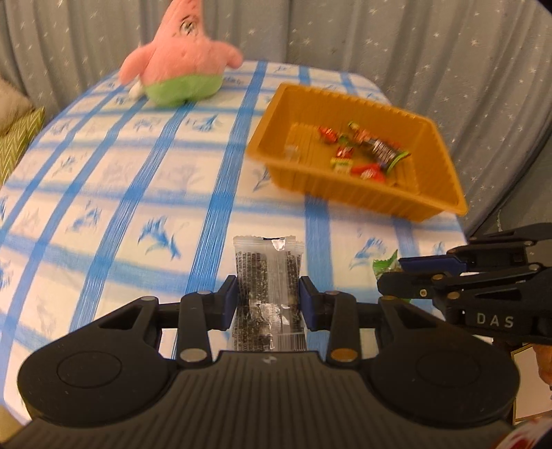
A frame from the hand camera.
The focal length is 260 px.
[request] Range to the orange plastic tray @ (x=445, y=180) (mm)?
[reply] The camera is 288 mm from the orange plastic tray @ (x=445, y=180).
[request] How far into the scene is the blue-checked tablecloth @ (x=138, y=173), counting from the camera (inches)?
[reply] Its depth is about 13.1 in.
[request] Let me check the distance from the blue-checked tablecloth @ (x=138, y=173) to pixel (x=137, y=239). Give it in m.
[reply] That's roughly 0.118 m.
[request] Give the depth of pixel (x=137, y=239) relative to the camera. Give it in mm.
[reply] Close to 265 mm.
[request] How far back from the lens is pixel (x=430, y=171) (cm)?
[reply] 32.9 cm.
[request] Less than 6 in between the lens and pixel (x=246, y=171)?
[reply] no
